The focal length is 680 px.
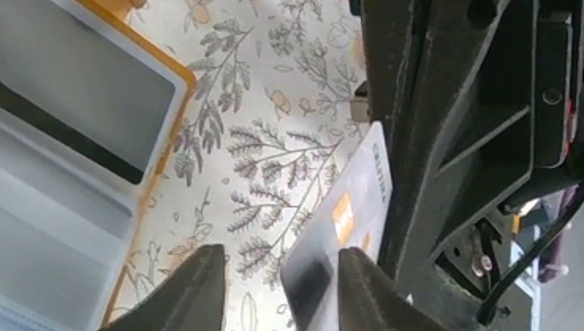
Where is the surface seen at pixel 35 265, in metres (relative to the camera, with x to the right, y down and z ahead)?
(-0.086, 0.033, 0.226)

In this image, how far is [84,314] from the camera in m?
0.232

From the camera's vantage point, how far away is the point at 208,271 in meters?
0.124

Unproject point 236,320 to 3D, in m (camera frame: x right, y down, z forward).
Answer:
(-0.024, 0.067, 0.292)

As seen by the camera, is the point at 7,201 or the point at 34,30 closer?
the point at 7,201

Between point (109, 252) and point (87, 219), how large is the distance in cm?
1.4

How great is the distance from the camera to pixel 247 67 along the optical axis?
1.175 ft

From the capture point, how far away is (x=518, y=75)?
0.209m

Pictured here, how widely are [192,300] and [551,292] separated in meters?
0.447

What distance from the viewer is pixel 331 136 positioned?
1.264 ft

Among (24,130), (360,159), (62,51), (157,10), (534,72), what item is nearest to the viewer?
(360,159)

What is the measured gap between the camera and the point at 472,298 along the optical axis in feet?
1.365

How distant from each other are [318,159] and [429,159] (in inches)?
7.52

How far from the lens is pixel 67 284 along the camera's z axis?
231 mm

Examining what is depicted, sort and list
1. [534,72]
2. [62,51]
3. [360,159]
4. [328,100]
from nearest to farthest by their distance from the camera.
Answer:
[360,159] → [534,72] → [62,51] → [328,100]

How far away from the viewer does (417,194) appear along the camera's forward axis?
17.9 centimetres

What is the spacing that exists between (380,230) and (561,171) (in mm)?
280

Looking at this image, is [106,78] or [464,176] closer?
[464,176]

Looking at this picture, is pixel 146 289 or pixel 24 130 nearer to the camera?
pixel 24 130

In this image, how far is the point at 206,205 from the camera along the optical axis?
304 mm

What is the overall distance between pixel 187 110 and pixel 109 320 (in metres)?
0.107

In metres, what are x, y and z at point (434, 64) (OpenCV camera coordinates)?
(0.039, -0.028, 0.187)

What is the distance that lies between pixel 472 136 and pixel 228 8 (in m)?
0.200
